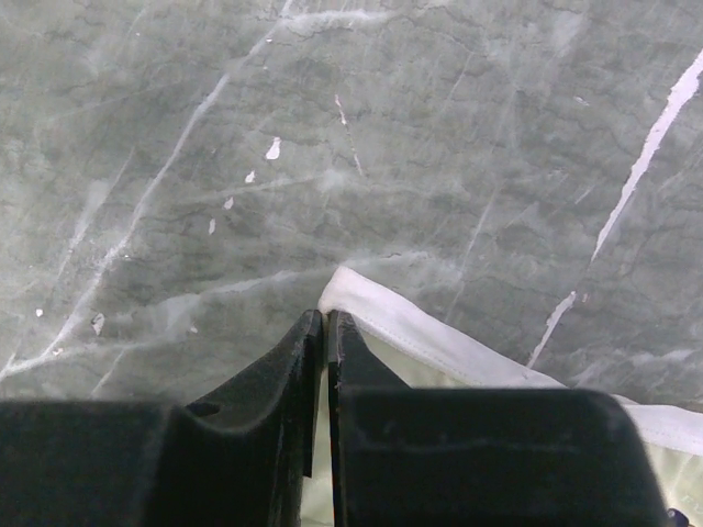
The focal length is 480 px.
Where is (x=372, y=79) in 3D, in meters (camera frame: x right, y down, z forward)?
(0.006, -0.052, 0.133)

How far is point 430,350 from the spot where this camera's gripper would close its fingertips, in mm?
34

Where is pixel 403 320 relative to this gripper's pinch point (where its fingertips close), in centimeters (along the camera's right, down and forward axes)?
(2.4, 0.0, 0.2)

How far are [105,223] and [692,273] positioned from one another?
181mm

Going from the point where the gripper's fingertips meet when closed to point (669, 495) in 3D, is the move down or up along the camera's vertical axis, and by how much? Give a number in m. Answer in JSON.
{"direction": "down", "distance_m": 0.060}

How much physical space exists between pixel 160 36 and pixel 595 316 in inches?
6.06

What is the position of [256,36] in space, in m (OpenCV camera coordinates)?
(-0.026, -0.063, 0.131)

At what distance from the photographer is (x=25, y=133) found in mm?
140

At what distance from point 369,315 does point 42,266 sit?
0.349 ft

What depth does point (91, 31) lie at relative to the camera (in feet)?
0.432

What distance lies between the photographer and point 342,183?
141mm

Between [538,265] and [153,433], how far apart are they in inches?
5.28

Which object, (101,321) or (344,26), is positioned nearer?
(344,26)

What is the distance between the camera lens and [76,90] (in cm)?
13.6

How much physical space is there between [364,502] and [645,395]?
0.162m

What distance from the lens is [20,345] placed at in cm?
15.9

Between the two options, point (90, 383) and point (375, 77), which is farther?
point (90, 383)

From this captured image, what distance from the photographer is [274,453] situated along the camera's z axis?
0.198 ft

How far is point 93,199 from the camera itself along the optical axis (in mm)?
145

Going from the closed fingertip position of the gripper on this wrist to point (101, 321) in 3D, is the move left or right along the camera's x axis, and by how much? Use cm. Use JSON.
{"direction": "left", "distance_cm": 7.5}

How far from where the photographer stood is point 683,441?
0.514ft

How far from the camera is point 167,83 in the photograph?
135 mm

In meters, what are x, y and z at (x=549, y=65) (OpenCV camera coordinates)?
(0.055, -0.055, 0.131)

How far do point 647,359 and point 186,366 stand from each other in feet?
0.495

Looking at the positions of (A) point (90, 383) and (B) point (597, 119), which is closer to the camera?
(B) point (597, 119)
